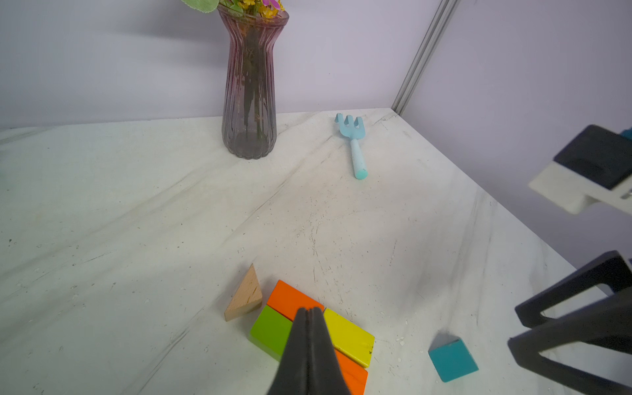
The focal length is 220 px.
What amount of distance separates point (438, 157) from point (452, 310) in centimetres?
39.7

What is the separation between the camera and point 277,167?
42.9 cm

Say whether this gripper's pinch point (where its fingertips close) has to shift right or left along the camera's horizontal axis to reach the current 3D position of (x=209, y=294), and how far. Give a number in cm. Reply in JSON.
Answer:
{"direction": "left", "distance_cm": 11.9}

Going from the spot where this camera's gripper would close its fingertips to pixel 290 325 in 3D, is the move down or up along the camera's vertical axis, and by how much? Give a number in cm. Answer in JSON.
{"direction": "down", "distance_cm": 7.7}

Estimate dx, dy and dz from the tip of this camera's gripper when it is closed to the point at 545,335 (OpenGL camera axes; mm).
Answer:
(152, -35, -48)

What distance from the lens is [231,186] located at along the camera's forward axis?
14.65 inches

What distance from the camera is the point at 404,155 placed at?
1.840 ft

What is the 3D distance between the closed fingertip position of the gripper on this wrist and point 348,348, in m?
0.171

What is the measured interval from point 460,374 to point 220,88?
59.4 cm

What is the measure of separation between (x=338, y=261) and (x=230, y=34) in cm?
33.2

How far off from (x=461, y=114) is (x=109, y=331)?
80.7 centimetres

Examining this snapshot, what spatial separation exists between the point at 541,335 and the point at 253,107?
397 millimetres

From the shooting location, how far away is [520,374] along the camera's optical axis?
28.0 centimetres

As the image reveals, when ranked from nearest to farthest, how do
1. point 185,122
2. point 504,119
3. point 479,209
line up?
point 185,122
point 479,209
point 504,119

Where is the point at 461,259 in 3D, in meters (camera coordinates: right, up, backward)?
(0.261, -0.105, -0.382)

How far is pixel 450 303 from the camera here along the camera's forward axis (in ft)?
1.057

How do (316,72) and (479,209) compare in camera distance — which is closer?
(479,209)

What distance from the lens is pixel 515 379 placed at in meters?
0.275

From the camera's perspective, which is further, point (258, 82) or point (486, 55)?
point (486, 55)

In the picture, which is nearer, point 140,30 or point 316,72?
point 140,30

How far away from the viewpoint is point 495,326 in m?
0.315

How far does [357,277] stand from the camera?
31.7cm

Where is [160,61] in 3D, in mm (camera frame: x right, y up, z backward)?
(-274, 228, -405)

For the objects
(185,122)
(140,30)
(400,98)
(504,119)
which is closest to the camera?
(140,30)

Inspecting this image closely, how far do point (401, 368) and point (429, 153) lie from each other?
1.628ft

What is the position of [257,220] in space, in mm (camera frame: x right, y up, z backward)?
(-82, -37, -341)

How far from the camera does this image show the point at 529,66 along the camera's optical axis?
0.483 metres
